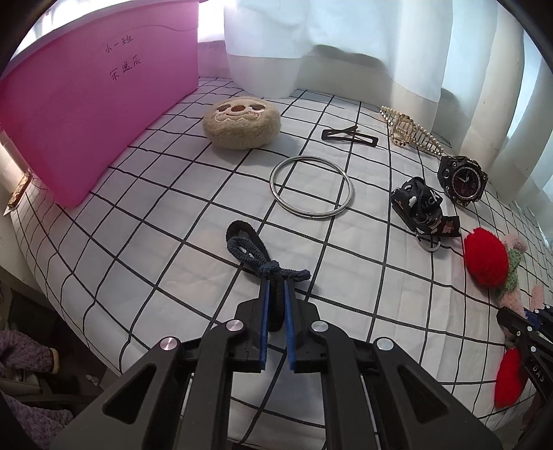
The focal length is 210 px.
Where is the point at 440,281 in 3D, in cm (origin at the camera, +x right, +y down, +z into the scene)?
(13.4, 4.1, 13.2)

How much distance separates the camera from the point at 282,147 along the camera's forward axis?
0.669 ft

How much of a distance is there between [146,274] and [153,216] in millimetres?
51

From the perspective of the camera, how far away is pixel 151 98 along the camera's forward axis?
202 millimetres

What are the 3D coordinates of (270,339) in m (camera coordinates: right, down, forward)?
(-0.003, 0.063, 0.113)

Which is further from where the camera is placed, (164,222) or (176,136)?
(176,136)

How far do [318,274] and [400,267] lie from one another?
2.58 inches

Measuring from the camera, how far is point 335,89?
0.964 ft

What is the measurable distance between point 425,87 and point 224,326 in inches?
13.08

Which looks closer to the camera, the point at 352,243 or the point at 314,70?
the point at 352,243

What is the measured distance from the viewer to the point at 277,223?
0.512ft

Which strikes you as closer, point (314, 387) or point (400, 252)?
point (314, 387)

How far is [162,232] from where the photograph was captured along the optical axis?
0.147m

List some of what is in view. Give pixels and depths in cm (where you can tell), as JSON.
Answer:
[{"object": "white black-gridded cloth", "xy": [166, 249], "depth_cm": 14.0}, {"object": "magenta plastic bin", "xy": [93, 115]}, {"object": "silver metal bangle", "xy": [311, 187]}, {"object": "knotted black-and-navy fabric hair tie", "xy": [257, 257]}]

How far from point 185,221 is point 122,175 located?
0.115m

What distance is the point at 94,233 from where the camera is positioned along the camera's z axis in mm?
142

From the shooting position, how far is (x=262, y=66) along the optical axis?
9.25 inches

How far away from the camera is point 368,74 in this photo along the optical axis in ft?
0.827
